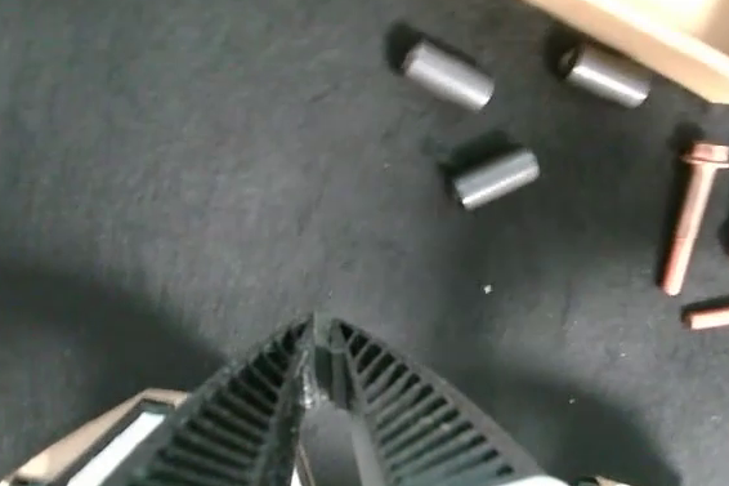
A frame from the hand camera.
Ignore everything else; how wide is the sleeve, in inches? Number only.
0.6
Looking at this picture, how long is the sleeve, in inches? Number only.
1.5
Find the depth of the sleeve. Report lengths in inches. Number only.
9.8
